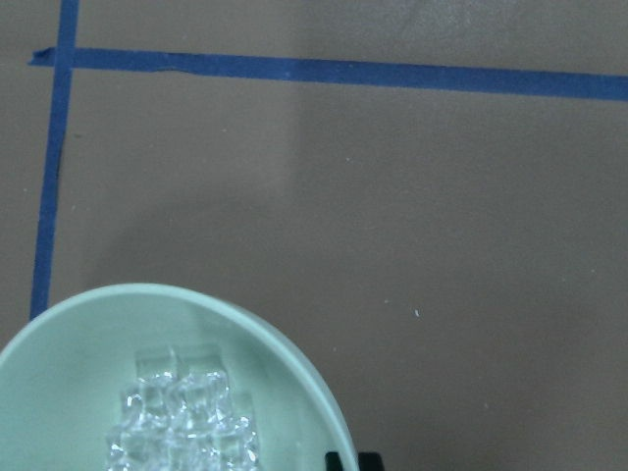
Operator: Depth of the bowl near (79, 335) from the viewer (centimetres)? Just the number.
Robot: 18.5
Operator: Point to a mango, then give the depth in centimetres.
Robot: not in view
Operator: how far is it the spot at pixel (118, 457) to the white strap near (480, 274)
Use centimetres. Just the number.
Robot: no white strap visible
